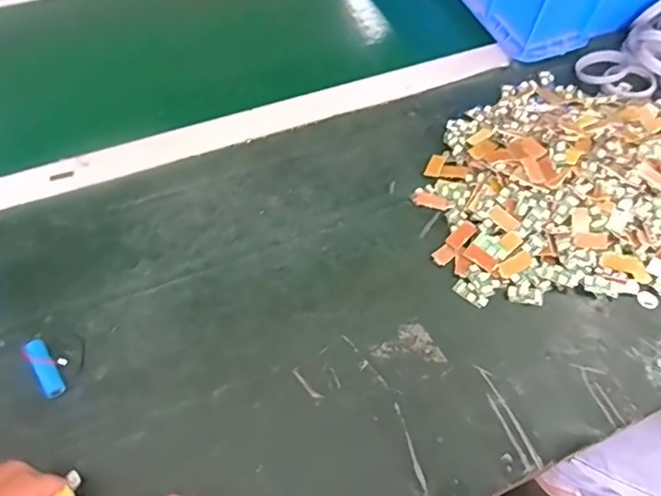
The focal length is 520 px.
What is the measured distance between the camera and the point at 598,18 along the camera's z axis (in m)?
0.64

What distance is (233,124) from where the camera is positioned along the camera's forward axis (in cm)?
57.5

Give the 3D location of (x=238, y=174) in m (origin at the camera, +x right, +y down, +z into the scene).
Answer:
(-0.096, -0.076, 0.537)

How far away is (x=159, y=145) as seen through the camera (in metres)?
0.56

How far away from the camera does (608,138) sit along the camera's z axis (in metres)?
0.54

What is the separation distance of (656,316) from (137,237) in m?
0.48

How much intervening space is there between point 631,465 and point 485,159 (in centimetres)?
38.6

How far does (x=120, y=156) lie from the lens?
0.55 meters

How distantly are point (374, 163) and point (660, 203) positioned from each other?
283mm

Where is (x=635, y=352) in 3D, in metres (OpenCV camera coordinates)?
(0.261, 0.089, 0.452)

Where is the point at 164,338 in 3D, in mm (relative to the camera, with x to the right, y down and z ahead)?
(-143, 78, 444)

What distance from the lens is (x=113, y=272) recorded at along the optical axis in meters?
0.47

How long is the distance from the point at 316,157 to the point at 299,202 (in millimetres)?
64

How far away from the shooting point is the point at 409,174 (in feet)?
1.80

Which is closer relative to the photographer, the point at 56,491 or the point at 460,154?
the point at 56,491

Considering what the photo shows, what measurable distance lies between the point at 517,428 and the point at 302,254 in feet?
0.78

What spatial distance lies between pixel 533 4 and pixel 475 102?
0.13m

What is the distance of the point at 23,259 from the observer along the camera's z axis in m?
0.48

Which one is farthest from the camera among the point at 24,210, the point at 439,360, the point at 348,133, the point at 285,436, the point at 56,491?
the point at 348,133

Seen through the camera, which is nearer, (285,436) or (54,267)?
(285,436)

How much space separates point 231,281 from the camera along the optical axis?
477 mm

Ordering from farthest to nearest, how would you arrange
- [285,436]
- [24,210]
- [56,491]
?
[24,210] → [285,436] → [56,491]
